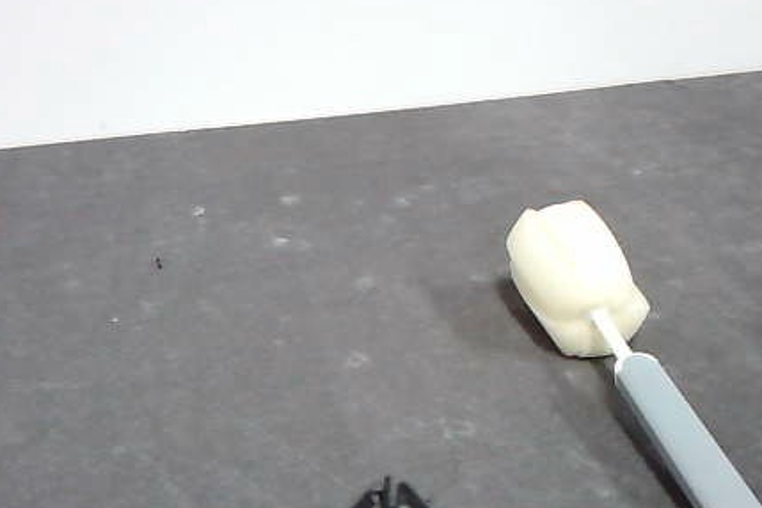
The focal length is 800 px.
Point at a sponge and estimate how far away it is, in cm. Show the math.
Position in the image: (572, 274)
Opposite edges: (527, 303), (622, 254)
Span in the image = sqrt((622 - 527)^2 + (303 - 254)^2) = 107 px
Physical span ≈ 5.0 cm
Depth = focal length * physical span / span in the image = 800 * 5.0 / 107 = 37.4 cm
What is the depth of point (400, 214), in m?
0.552
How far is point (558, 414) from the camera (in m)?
0.355
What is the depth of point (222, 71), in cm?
69.7
